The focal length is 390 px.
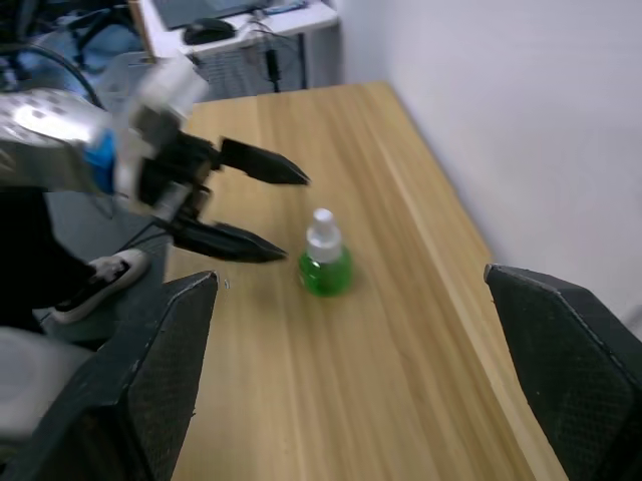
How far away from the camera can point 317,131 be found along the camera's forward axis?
495 millimetres

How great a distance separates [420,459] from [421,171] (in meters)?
0.288

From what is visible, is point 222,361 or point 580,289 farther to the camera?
point 222,361

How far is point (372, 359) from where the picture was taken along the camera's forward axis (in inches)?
11.66

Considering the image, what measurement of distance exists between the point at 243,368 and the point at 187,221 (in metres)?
0.119

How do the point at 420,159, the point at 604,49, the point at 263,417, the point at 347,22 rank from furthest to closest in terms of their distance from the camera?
the point at 347,22 → the point at 420,159 → the point at 263,417 → the point at 604,49

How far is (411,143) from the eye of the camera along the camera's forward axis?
0.469m

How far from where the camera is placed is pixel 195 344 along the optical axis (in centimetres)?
8.4

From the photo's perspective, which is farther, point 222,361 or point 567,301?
point 222,361

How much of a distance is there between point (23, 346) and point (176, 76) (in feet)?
0.930

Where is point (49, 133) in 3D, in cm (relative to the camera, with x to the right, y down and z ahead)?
(-18.4, -7.3, 26.0)

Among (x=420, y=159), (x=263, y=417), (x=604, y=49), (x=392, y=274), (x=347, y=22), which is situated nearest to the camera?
(x=604, y=49)

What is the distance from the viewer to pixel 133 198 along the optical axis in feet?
0.834

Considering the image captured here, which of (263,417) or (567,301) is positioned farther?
(263,417)

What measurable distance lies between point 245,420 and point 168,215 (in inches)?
5.86

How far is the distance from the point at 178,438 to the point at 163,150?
0.685 feet

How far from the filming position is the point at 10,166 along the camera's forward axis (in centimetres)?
27.7

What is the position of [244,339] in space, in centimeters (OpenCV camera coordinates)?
(-6.2, 7.8, 31.1)

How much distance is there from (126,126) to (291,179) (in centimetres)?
11.9

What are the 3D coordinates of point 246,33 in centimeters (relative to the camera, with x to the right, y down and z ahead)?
(-15.4, -41.9, 78.0)

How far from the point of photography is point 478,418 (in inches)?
10.40

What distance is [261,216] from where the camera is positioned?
401 mm

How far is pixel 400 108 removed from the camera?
51.9cm
